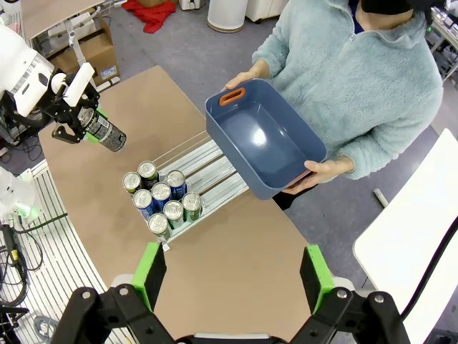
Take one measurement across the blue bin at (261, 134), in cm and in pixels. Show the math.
Physical size ≈ 28.8 cm
Opposite edges: (230, 90), (297, 180)
Apparent size = sqrt((297 - 230)^2 + (180 - 90)^2) = 112 px
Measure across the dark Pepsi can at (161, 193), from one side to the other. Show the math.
Physical size ≈ 5.9 cm
Opposite edges: (158, 183), (164, 204)
Apparent size = sqrt((164 - 158)^2 + (204 - 183)^2) = 22 px
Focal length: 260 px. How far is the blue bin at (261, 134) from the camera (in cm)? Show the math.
Distance = focal length * physical size / apparent size = 260 * 28.8 / 112 = 66.9 cm
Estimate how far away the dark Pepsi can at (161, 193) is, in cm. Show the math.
Distance = focal length * physical size / apparent size = 260 * 5.9 / 22 = 69.7 cm
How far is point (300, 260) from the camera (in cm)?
76.9
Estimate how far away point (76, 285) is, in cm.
76.4
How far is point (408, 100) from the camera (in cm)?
46.7
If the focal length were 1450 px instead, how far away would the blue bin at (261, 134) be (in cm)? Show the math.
Distance = focal length * physical size / apparent size = 1450 * 28.8 / 112 = 372.9 cm
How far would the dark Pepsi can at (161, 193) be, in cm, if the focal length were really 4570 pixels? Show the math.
Distance = focal length * physical size / apparent size = 4570 * 5.9 / 22 = 1225.6 cm
